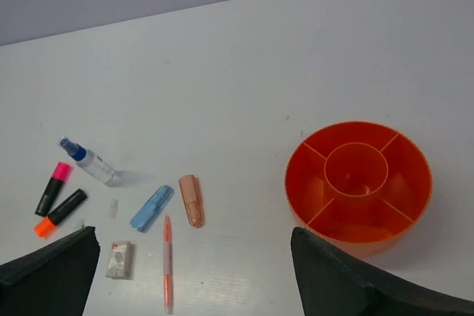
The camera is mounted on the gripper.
how far is the hand from the orange bowl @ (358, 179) at the finger tips
Give it in inches. 12.7 inches.
How much further along its pointing direction must the tool tip go to reach the level of the thin orange pen (inches)? 7.6 inches.
